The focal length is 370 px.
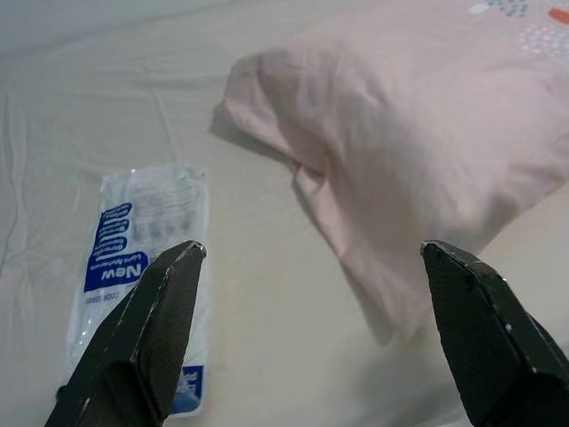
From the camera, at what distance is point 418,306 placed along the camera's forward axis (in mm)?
361

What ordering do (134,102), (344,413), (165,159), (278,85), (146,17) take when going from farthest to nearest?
(146,17) > (134,102) > (165,159) > (278,85) > (344,413)

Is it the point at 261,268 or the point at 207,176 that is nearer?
the point at 261,268

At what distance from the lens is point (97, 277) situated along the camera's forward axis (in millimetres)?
466

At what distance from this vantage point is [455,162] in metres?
0.345

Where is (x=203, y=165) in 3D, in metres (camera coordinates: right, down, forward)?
(-0.120, -0.071, 0.545)

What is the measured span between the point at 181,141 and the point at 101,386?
0.555 m

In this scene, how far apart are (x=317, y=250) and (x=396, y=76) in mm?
214

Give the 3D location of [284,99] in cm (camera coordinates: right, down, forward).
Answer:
(0.0, -14.7, 48.3)

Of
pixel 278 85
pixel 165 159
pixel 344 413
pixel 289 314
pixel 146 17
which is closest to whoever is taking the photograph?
pixel 344 413

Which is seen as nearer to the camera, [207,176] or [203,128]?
[207,176]

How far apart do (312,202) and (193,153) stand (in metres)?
0.211

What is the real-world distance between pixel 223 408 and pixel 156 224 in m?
0.240

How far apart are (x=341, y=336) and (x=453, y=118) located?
0.828ft

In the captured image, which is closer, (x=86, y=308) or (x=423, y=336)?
(x=423, y=336)

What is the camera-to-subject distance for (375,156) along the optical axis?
38.8 cm

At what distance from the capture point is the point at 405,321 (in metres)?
0.373

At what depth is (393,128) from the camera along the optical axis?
0.375 metres

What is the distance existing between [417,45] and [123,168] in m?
0.441

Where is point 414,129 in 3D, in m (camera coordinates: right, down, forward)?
(0.128, -0.082, 0.365)

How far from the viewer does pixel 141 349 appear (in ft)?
0.226

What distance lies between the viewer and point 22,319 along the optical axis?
1.503 ft

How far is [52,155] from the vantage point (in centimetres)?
61.1
